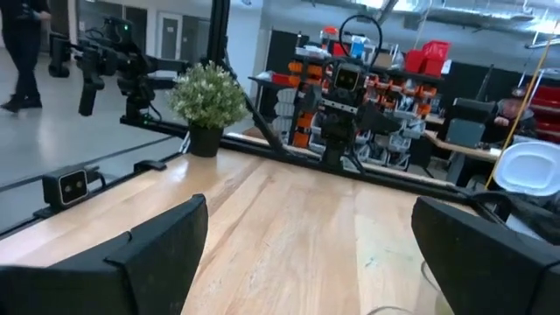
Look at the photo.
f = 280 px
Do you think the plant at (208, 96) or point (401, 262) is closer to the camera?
point (401, 262)
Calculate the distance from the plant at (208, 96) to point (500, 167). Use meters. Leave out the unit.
2.02
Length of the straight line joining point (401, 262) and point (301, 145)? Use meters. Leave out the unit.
2.46
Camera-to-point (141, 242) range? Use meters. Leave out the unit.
0.07
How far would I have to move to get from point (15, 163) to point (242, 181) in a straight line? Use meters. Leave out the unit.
2.73
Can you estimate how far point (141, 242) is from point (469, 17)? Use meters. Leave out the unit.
5.46
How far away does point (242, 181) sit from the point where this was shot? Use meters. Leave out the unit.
0.61
